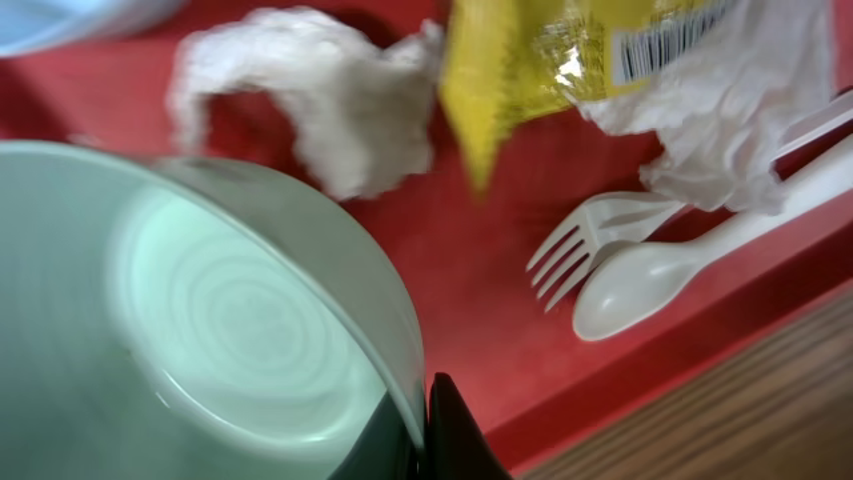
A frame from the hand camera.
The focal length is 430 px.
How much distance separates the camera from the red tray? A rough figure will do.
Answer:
~194mm
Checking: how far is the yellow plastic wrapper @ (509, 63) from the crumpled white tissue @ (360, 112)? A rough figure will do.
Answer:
~50mm
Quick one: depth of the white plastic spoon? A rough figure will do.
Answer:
~173mm
